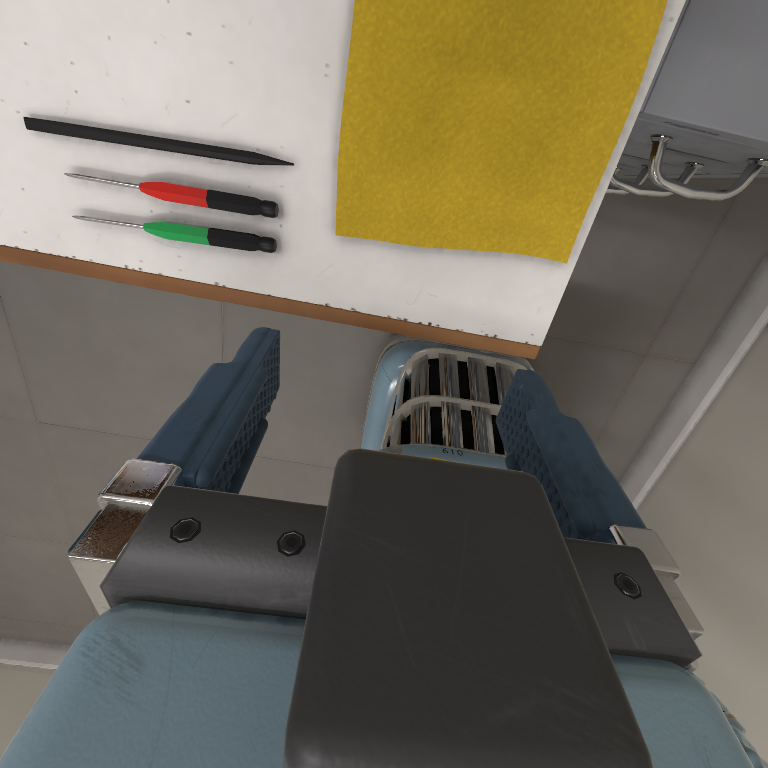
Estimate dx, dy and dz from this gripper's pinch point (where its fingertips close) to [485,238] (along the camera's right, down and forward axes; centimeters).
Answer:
(5.8, -8.7, 7.6)

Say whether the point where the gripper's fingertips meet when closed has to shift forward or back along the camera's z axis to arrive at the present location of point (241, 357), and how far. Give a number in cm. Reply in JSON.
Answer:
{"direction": "back", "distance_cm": 3.1}

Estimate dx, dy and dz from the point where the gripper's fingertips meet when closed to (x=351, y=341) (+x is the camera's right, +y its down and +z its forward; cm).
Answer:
(-9.8, -12.0, 93.2)

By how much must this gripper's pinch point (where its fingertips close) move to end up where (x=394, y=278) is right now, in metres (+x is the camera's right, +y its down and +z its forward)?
(0.002, -0.068, 0.094)

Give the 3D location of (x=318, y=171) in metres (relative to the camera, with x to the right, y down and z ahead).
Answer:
(-0.039, -0.125, 0.224)

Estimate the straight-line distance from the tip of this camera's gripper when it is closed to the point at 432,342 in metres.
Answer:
0.86

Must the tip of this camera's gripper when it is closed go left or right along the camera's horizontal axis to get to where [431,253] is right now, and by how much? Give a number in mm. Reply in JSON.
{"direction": "right", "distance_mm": 26}

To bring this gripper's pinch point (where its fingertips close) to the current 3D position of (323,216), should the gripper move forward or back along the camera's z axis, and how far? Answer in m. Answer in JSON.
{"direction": "forward", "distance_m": 0.077}

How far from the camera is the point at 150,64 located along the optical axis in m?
0.20

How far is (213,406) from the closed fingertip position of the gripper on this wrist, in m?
0.07

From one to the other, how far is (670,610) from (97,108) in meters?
0.32

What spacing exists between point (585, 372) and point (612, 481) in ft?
3.78

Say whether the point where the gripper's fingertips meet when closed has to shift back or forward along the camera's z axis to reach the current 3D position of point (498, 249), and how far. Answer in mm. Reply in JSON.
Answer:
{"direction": "forward", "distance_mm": 79}

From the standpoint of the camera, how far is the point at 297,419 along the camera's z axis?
1.22 meters

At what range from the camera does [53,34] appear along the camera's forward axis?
0.20 m

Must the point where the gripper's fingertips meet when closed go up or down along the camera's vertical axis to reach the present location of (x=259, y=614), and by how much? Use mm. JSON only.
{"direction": "down", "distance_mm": 37}

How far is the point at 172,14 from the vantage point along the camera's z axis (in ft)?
0.63

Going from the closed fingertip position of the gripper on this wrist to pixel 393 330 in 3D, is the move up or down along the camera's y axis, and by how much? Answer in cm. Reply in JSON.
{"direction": "up", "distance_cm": 3.6}

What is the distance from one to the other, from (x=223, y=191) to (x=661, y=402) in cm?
134.9

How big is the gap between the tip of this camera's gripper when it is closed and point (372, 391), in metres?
0.87
